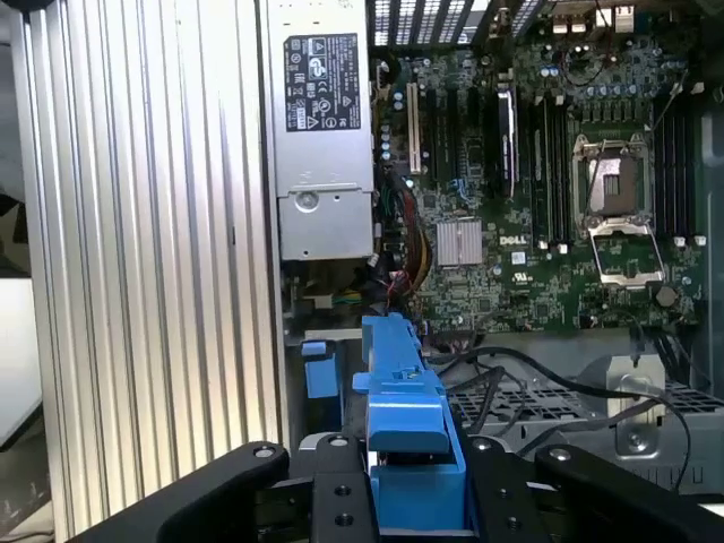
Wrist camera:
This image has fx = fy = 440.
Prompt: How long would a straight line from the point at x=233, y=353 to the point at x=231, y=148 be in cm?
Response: 21.8 centimetres

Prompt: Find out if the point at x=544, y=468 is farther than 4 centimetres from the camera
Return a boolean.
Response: true

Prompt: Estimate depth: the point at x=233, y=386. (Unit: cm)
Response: 47.5 centimetres

